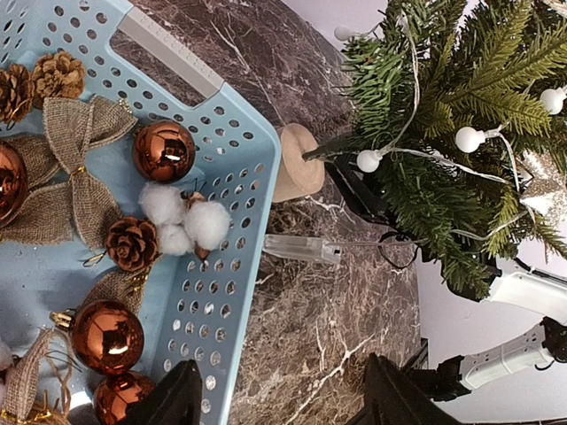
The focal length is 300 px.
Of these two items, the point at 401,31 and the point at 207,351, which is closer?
the point at 401,31

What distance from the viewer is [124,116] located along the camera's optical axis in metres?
0.197

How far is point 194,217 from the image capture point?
0.182m

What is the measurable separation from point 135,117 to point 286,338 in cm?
26.3

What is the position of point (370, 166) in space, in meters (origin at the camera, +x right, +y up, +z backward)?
(0.063, 0.031, -0.195)

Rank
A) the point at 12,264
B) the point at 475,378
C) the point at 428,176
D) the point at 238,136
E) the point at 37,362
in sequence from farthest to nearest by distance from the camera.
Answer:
the point at 475,378 → the point at 238,136 → the point at 428,176 → the point at 12,264 → the point at 37,362

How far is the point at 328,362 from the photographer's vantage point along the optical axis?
1.189ft

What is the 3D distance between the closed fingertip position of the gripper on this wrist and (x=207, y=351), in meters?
0.090

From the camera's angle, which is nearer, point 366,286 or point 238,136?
point 238,136

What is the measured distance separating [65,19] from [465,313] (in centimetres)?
94.3

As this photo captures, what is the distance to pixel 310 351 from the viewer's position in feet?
1.110

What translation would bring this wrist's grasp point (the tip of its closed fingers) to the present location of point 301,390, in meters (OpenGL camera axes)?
(0.028, -0.153, -0.221)

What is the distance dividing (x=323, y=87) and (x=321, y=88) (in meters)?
0.012

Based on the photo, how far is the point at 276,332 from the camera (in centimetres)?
30.2

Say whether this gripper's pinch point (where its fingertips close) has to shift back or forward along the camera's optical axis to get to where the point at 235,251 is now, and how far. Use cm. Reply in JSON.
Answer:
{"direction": "forward", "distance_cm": 10.0}

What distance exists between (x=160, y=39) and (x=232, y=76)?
17.8cm

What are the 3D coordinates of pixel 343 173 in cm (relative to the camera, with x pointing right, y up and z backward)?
(7.6, 4.5, -33.4)

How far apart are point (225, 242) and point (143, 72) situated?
5.28 inches

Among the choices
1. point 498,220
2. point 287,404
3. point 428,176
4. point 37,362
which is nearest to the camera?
point 37,362

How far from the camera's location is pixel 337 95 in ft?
1.744

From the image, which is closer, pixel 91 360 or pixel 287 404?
pixel 91 360

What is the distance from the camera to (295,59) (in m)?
0.440

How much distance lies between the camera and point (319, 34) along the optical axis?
542 millimetres

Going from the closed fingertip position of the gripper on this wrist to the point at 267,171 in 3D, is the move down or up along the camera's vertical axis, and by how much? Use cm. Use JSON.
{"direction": "up", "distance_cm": 8.4}

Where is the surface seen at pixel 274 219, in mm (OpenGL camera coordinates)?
(-2, -6, -332)

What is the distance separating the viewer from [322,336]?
361mm

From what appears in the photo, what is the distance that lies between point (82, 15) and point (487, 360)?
0.712 metres
